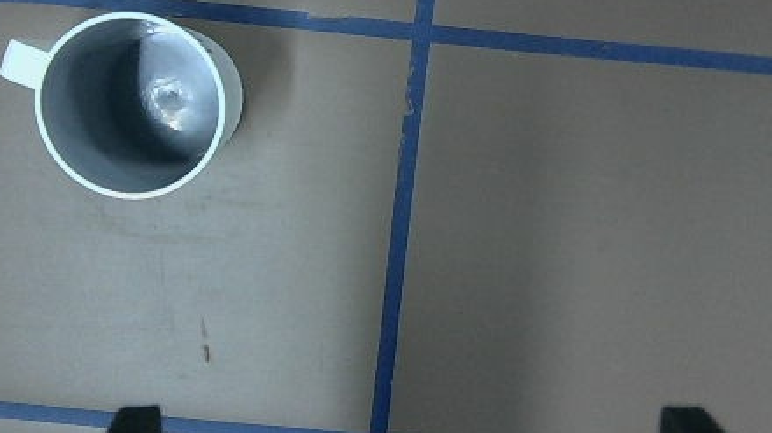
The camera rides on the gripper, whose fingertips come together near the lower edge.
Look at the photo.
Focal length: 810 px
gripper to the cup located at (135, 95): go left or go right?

I'd say left.

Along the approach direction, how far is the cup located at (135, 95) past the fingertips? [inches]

It's 11.7 inches.

